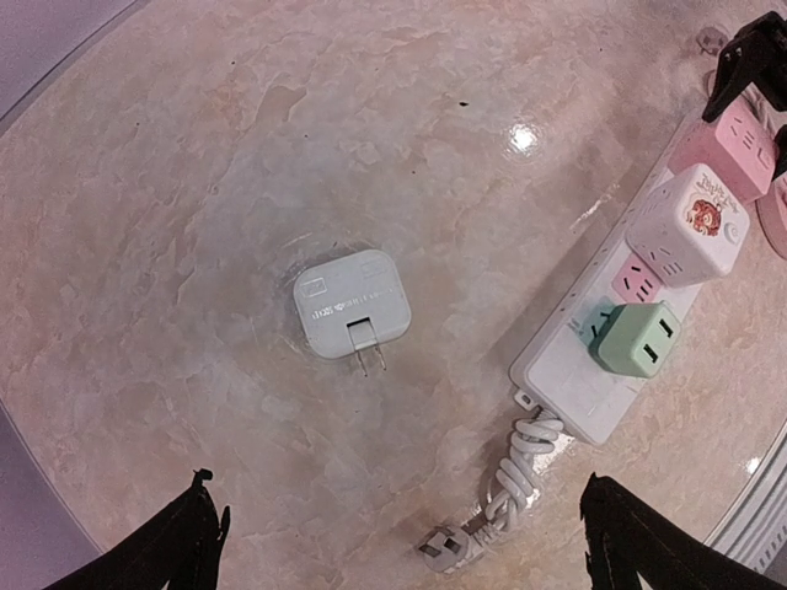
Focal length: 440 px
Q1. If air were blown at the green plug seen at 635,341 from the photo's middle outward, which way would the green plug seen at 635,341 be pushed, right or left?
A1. right

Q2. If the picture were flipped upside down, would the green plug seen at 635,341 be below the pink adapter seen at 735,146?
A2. no

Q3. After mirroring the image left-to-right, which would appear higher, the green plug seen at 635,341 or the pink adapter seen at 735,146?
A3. the pink adapter

